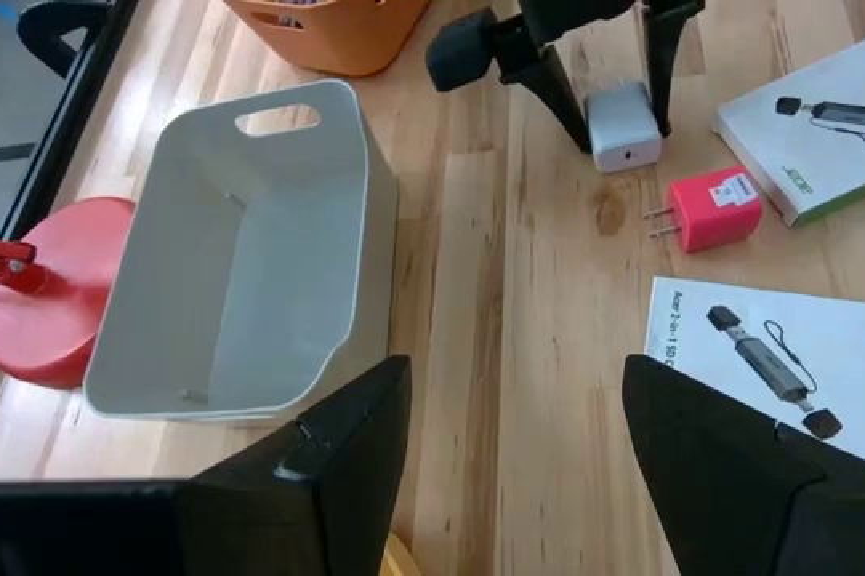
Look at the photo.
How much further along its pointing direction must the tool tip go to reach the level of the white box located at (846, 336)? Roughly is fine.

13 cm

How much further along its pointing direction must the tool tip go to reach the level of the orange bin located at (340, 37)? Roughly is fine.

32 cm

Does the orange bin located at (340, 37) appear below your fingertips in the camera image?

no

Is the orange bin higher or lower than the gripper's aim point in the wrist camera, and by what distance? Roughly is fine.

10 cm up

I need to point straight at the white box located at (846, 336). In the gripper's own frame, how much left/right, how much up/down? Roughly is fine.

17 cm right, then 5 cm down

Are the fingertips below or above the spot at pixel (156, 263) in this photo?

below

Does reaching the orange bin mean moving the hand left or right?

left

